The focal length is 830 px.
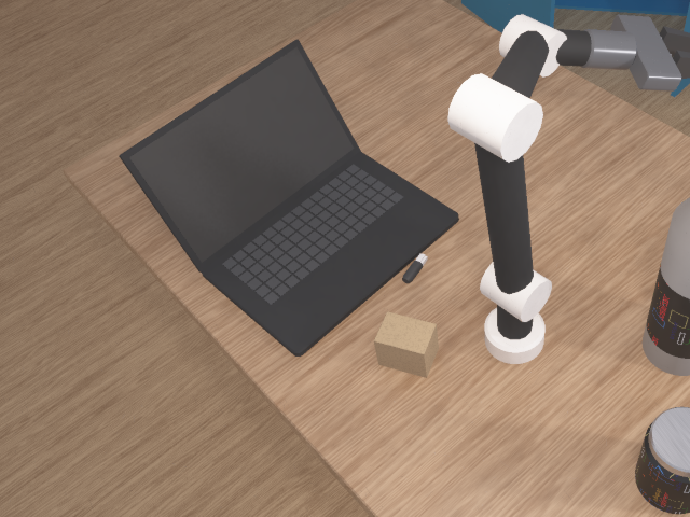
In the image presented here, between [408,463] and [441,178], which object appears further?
[441,178]

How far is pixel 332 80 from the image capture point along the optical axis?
1463 mm

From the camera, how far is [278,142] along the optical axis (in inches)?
49.22

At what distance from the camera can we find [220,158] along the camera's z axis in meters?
1.207

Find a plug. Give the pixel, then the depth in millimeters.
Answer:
[414, 268], 1154 millimeters

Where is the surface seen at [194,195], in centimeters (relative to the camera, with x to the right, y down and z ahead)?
(-21.3, -9.0, 119.3)

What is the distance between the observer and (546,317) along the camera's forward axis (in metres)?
1.088

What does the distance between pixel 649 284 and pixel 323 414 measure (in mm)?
466

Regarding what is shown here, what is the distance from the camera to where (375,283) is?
1148mm

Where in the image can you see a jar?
(680, 460)

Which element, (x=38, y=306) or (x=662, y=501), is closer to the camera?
(x=662, y=501)

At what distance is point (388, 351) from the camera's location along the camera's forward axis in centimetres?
104.1

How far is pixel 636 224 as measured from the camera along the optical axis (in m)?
1.164

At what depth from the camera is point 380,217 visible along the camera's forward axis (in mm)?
1226

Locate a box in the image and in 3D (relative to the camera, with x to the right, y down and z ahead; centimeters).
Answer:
(406, 344), at (7.7, 10.6, 102.4)

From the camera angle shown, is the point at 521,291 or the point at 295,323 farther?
the point at 295,323

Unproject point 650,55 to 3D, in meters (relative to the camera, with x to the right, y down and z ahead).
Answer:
(0.393, -0.261, 1.049)

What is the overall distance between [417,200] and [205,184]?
311 mm

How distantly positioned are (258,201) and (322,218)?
0.099m

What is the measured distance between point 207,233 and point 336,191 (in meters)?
0.207
